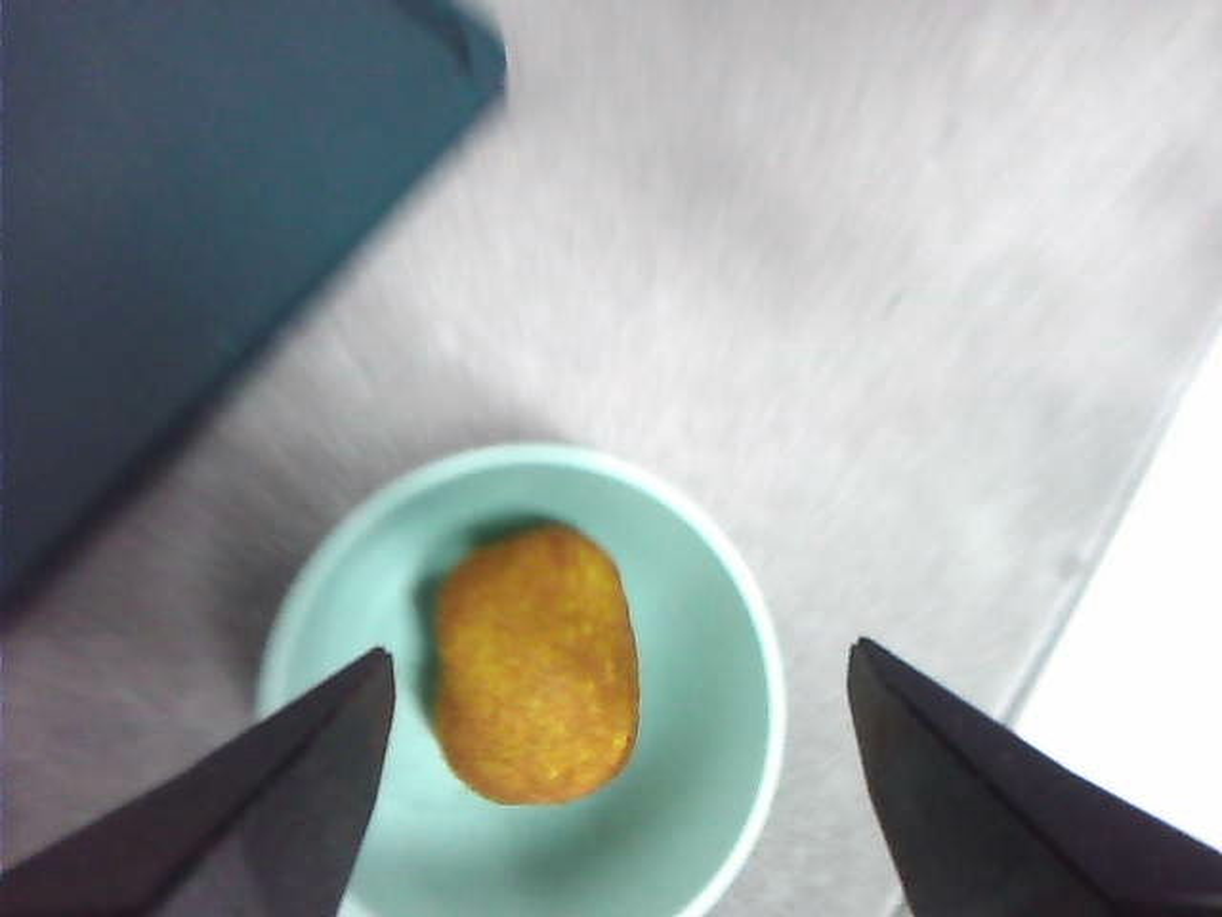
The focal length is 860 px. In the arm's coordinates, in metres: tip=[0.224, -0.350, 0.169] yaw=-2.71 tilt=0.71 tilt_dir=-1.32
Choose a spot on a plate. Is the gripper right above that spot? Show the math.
Plate: pixel (371, 597)
Where the gripper would land: (569, 710)
Error right in the picture: about -0.053 m
Error up in the picture: about 0.032 m
Picture right, in the arm's axes = (cos(yaw), sin(yaw)) = (cos(-2.71), sin(-2.71)) = (-0.908, -0.418)
Picture up, in the arm's axes = (-sin(yaw), cos(yaw)) = (0.418, -0.908)
Move = error right * picture right + error up * picture up = -0.053 * (-0.908, -0.418) + 0.032 * (0.418, -0.908) = (0.061, -0.007) m
Target = tip + move = (0.224, -0.350) + (0.061, -0.007) = (0.285, -0.357) m
Length of the move = sqrt(0.061^2 + (-0.007)^2) = 0.061 m
Lined up (within 0.02 m)? 0.061 >= 0.02, so no
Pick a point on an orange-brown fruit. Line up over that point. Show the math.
Orange-brown fruit: pixel (537, 661)
Where the gripper would land: (569, 710)
Error right in the picture: about -0.008 m
Error up in the picture: about 0.011 m
Picture right, in the arm's axes = (cos(yaw), sin(yaw)) = (cos(-2.71), sin(-2.71)) = (-0.908, -0.418)
Picture up, in the arm's axes = (-sin(yaw), cos(yaw)) = (0.418, -0.908)
Move = error right * picture right + error up * picture up = -0.008 * (-0.908, -0.418) + 0.011 * (0.418, -0.908) = (0.012, -0.007) m
Target = tip + move = (0.224, -0.350) + (0.012, -0.007) = (0.236, -0.357) m
Length of the move = sqrt(0.012^2 + (-0.007)^2) = 0.014 m
Lined up before the move (within 0.02 m)? 0.014 < 0.02, so yes
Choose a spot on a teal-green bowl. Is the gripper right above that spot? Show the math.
Teal-green bowl: pixel (716, 633)
Where the gripper would land: (569, 710)
Error right in the picture: about 0.041 m
Error up in the picture: about 0.021 m
Picture right, in the arm's axes = (cos(yaw), sin(yaw)) = (cos(-2.71), sin(-2.71)) = (-0.908, -0.418)
Picture up, in the arm's axes = (-sin(yaw), cos(yaw)) = (0.418, -0.908)
Move = error right * picture right + error up * picture up = 0.041 * (-0.908, -0.418) + 0.021 * (0.418, -0.908) = (-0.028, -0.036) m
Target = tip + move = (0.224, -0.350) + (-0.028, -0.036) = (0.196, -0.386) m
Length of the move = sqrt((-0.028)^2 + (-0.036)^2) = 0.046 m
Lined up (within 0.02 m)? 0.046 >= 0.02, so no
